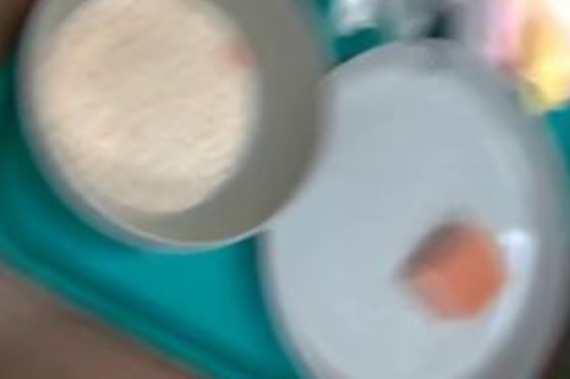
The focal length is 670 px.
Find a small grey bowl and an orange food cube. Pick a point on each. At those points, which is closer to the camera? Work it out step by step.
Small grey bowl: pixel (292, 113), depth ≈ 28.0 cm
Orange food cube: pixel (456, 271), depth ≈ 31.5 cm
Compare the depths: 28.0 < 31.5
Answer: small grey bowl
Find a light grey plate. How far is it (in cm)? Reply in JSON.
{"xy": [378, 175], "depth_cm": 32.5}
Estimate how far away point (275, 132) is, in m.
0.284
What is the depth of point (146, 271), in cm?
27.9
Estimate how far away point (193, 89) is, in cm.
28.2
